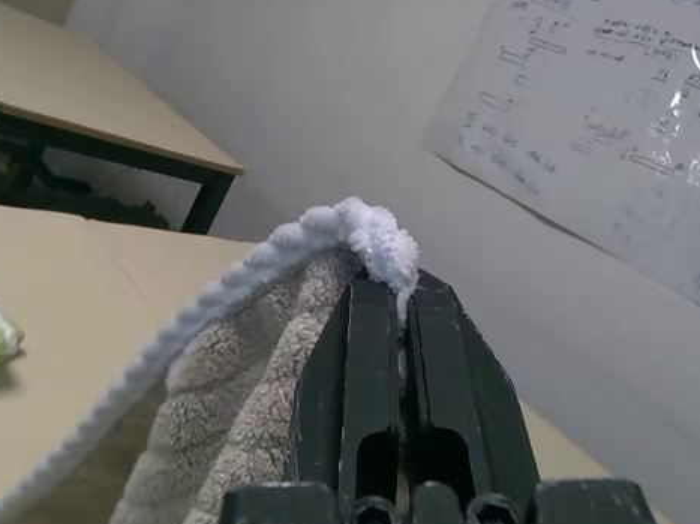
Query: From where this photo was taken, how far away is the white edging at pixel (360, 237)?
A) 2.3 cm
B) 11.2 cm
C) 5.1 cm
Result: B
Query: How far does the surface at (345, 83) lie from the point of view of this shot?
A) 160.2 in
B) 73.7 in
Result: B
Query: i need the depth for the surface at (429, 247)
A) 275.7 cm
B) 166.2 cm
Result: B
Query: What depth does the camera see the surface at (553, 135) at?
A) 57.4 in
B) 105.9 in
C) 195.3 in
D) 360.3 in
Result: A
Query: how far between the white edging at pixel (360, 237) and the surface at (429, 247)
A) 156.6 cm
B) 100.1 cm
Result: A
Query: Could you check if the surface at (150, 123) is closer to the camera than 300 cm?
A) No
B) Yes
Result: B
